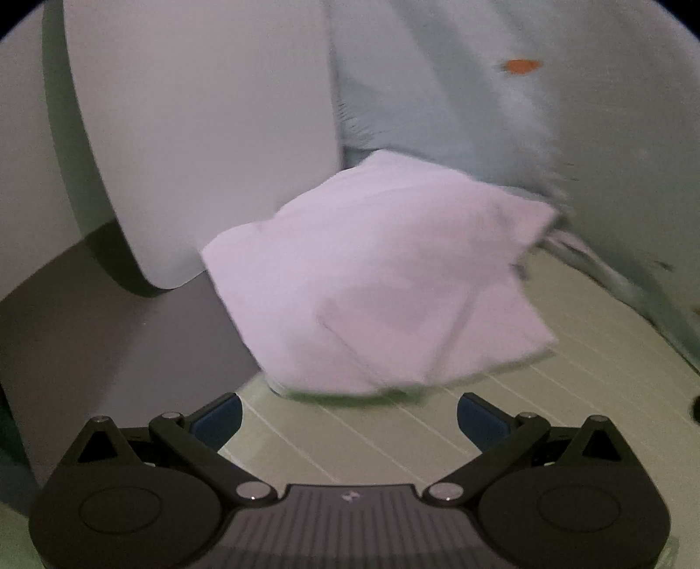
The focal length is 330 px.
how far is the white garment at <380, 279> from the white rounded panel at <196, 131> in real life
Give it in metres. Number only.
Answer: 0.311
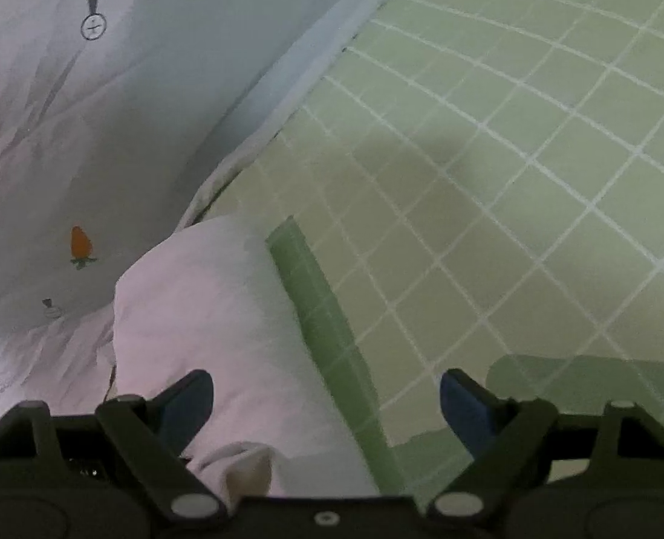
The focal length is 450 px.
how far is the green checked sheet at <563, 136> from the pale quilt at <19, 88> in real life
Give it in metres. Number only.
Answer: 0.438
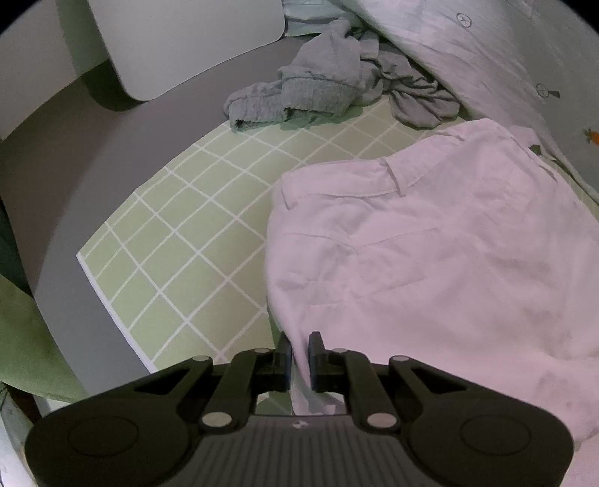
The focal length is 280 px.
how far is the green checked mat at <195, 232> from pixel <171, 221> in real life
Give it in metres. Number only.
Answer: 0.034
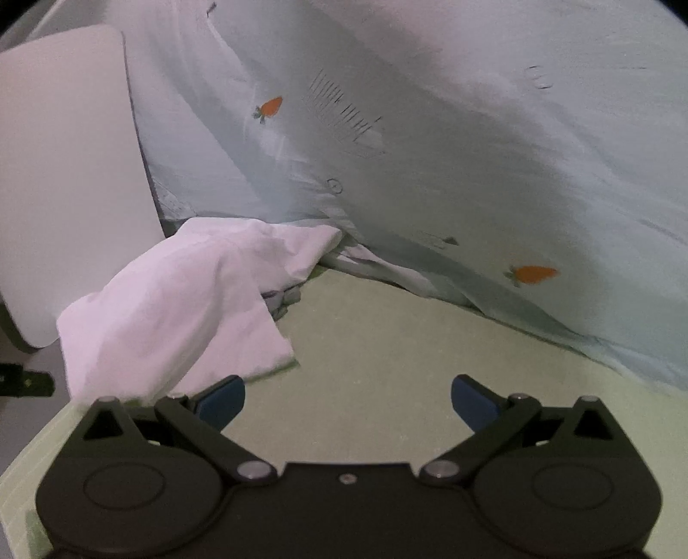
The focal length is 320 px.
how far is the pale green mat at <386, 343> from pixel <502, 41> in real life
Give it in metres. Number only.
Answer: 0.378
